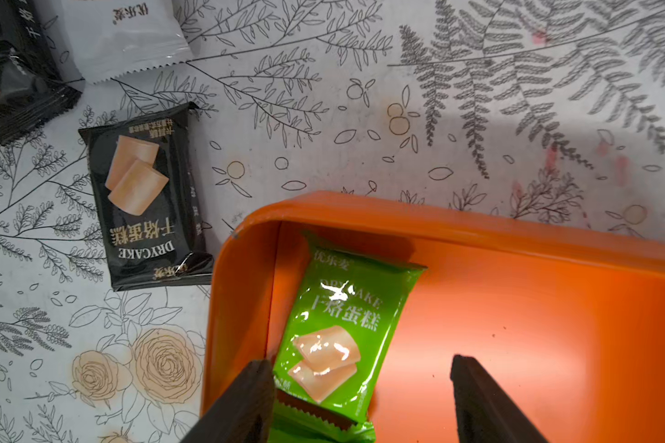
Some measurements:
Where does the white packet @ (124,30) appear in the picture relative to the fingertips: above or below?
In the picture, the white packet @ (124,30) is above the fingertips.
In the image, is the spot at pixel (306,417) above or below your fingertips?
In the image, the spot at pixel (306,417) is below the fingertips.
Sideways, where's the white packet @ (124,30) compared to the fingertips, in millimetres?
Estimate: 99 mm to the left.
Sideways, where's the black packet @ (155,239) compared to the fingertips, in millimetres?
Estimate: 90 mm to the left.
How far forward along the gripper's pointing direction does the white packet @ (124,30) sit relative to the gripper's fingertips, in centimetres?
8.5 cm forward.
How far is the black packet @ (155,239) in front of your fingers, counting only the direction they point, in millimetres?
Roughly 53 mm ahead of the tips.
